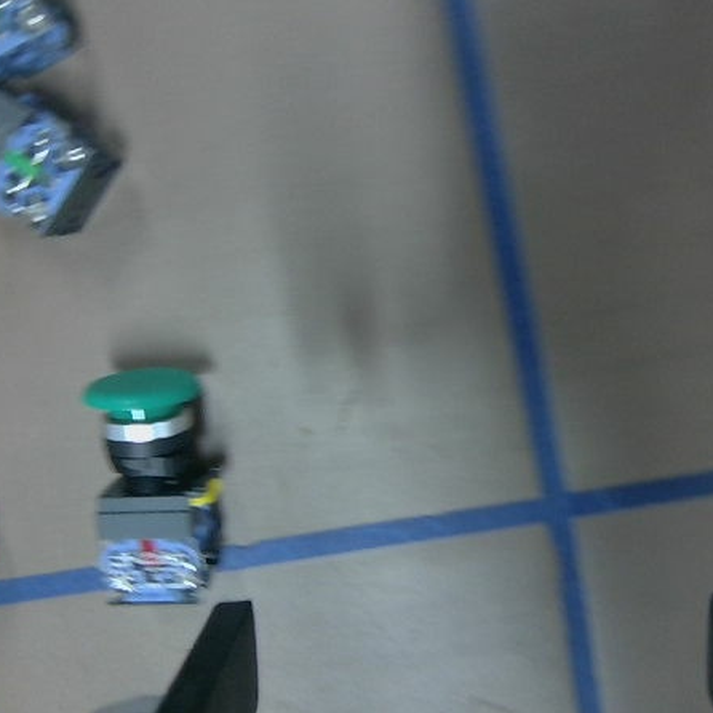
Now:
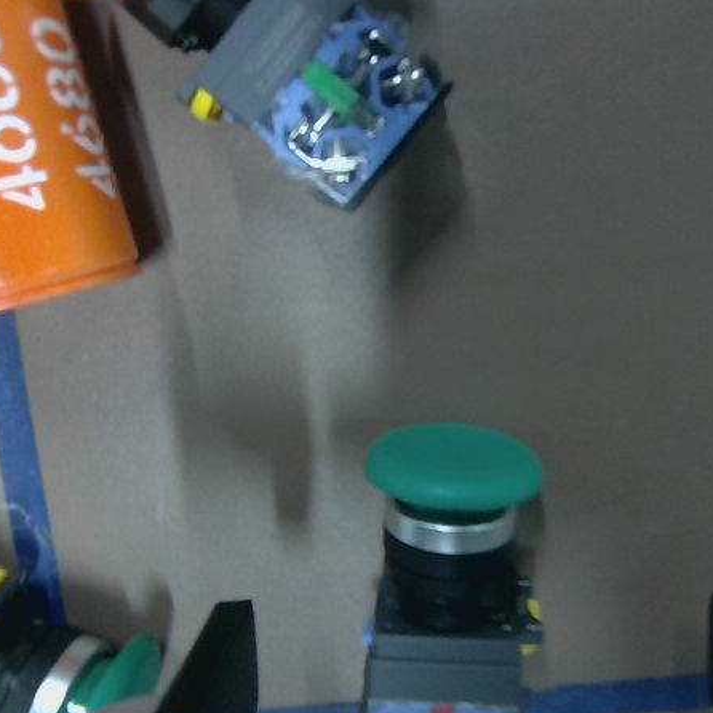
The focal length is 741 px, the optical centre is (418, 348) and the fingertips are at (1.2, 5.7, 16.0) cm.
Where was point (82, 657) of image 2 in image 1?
out of view
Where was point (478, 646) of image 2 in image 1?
[166, 501]
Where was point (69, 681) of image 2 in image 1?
out of view
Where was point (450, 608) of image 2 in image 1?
[147, 478]
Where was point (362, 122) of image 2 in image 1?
[46, 182]
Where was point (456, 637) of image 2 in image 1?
[152, 496]
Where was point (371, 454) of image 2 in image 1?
[91, 388]
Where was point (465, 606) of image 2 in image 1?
[155, 476]
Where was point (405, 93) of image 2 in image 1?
[72, 163]
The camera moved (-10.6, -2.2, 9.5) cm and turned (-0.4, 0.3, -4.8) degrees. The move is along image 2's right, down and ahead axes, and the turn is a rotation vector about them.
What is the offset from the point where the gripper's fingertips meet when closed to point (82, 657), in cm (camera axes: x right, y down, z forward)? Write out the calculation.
Same point in image 1: out of view, so can't triangulate
Depth by eye ≈ 16.7 cm
Right of the camera = (x − centre x) × depth ÷ focal length = (82 − 418) × 16.7 ÷ 741 = -7.6 cm
Down from the camera = (y − centre y) × depth ÷ focal length = (657 − 348) × 16.7 ÷ 741 = 7.0 cm
From the fingertips = (right, down, depth) − fingertips = (-7.6, 7.0, 16.7) − (1.2, 5.7, 16.0) = (-8.8, 1.3, 0.7) cm
Between the fingers? no
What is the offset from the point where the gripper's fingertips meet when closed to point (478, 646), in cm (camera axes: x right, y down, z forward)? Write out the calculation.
Same point in image 1: (166, 501)
Lens distortion: small
With the camera's turn undone = (166, 501) rotated by (0.4, -0.3, 4.8) degrees = (150, 474)
Shift in x = 150 − 478 = -328 px
Pixels from centre = 150 − 418 = -268 px
Depth = (focal length × move right − pixels from centre × move ahead) ÷ shift = (741 × (-10.6) − (-268) × 9.5) ÷ (-328) = (-7854.6 − (-2546)) ÷ (-328) = -5308.6 ÷ (-328) = 16.2 cm
Right of the camera = (x − centre x) × depth ÷ focal length = (478 − 418) × 16.2 ÷ 741 = 1.3 cm
Down from the camera = (y − centre y) × depth ÷ focal length = (646 − 348) × 16.2 ÷ 741 = 6.5 cm
From the fingertips = (right, down, depth) − fingertips = (1.3, 6.5, 16.2) − (1.2, 5.7, 16.0) = (0.1, 0.8, 0.2) cm
Between the fingers? yes
